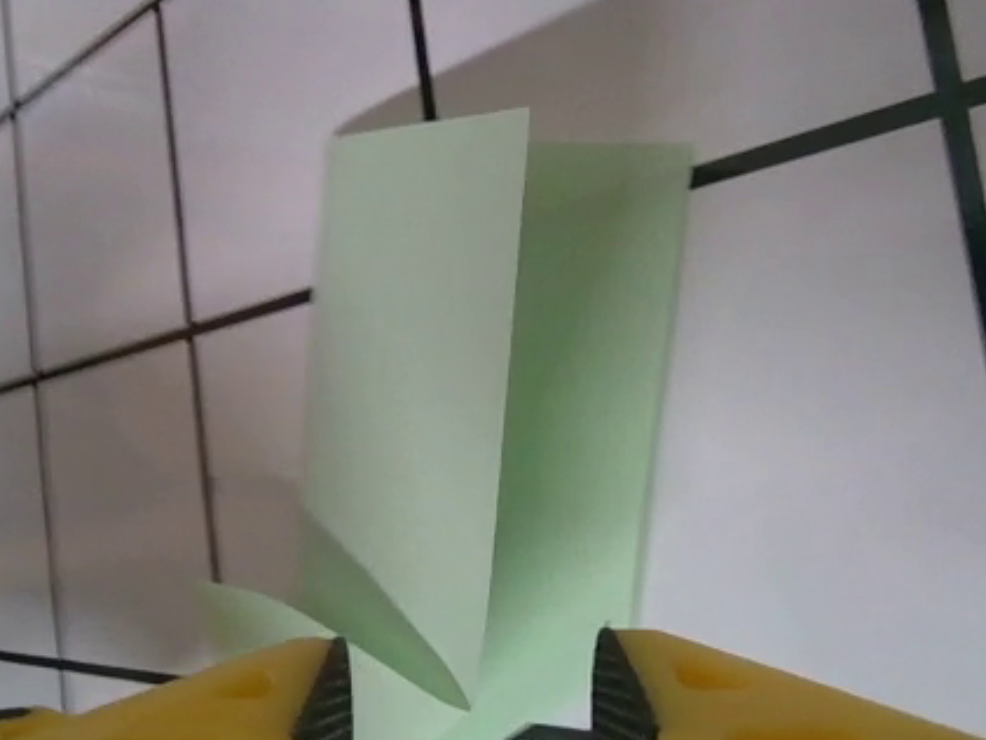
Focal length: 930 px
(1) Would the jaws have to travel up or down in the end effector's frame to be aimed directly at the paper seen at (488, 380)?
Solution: down
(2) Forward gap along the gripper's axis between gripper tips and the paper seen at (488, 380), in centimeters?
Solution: 10.1
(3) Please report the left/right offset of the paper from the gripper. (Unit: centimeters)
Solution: right by 0.5
